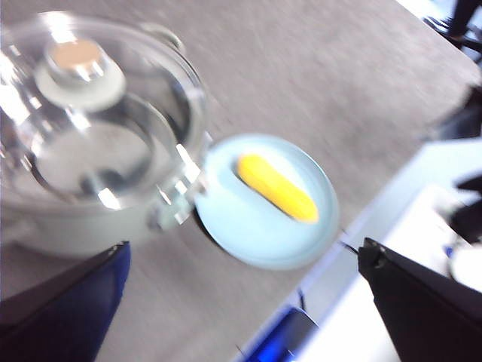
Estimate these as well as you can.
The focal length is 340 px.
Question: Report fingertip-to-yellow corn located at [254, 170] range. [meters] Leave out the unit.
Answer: 0.331

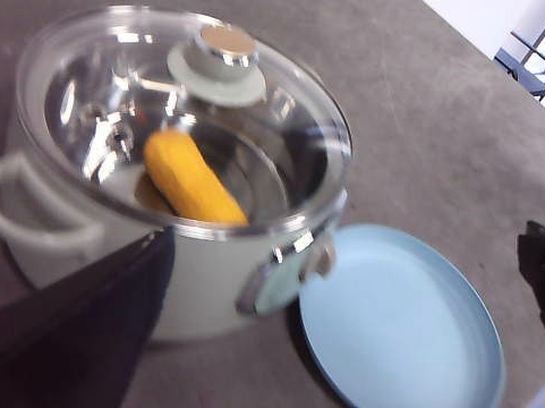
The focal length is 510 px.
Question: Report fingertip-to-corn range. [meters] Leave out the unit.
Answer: 0.287

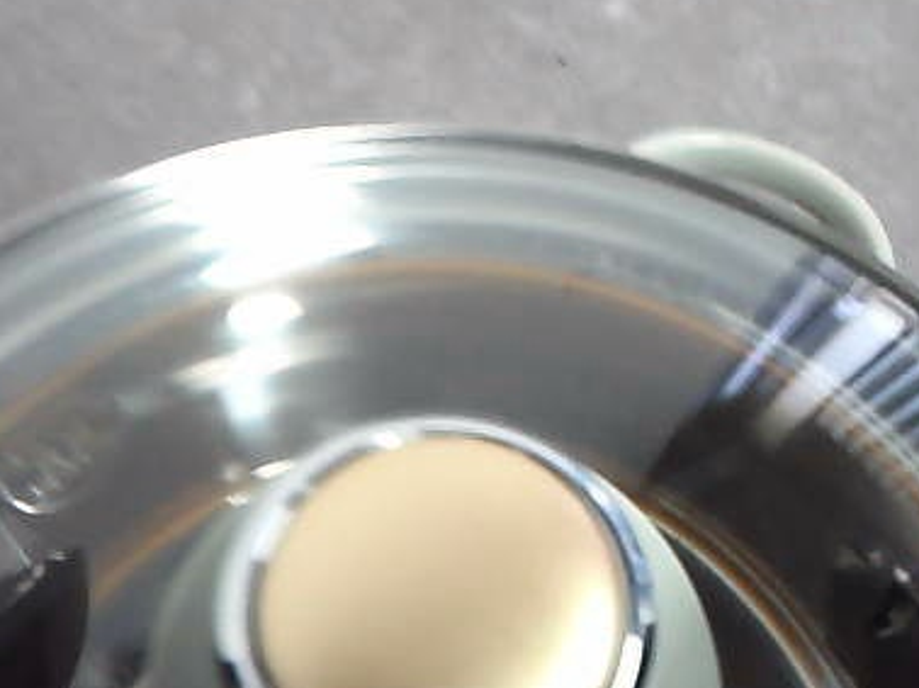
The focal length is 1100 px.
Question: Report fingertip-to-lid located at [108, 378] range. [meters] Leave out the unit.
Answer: 0.101

